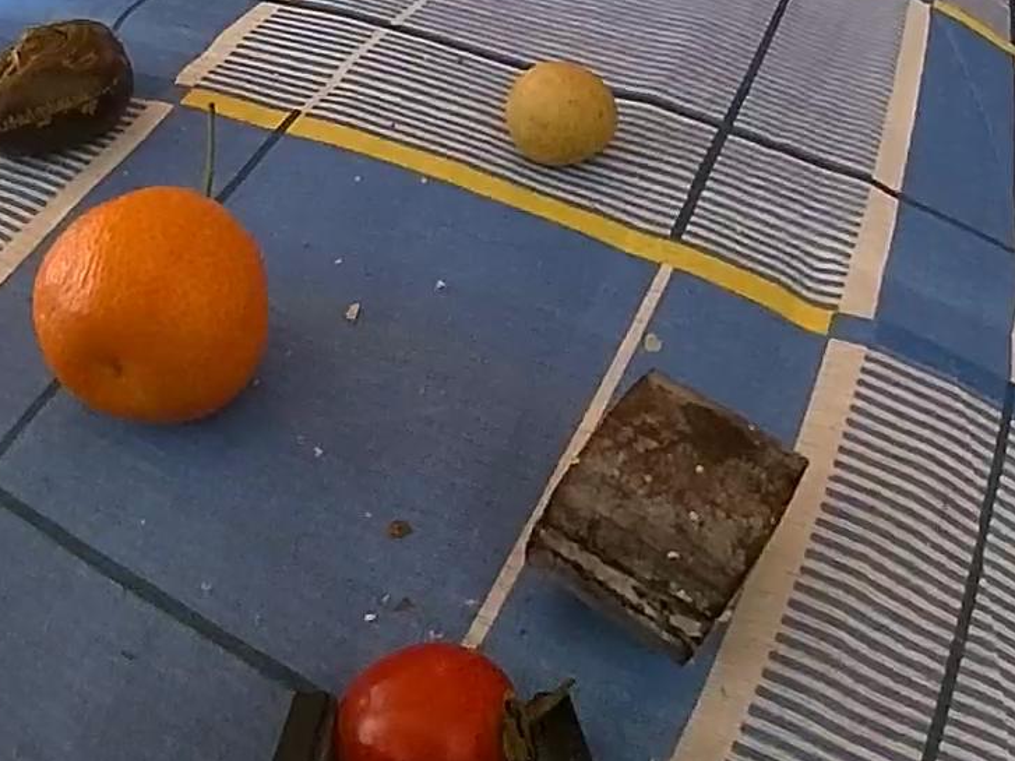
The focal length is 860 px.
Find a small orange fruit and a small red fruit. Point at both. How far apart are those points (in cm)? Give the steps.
Small orange fruit: at (155, 286), depth ≈ 12.5 cm
Small red fruit: at (434, 747), depth ≈ 10.4 cm
Offset across the image ≈ 7.7 cm
Depth offset = 12.5 - 10.4 = 2.1 cm
Straight-line distance = sqrt(offset across the image^2 + depth offset^2) = sqrt(7.7^2 + 2.1^2) = 8.0 cm
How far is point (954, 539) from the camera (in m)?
0.131
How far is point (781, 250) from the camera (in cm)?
16.3
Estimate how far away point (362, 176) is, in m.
0.177
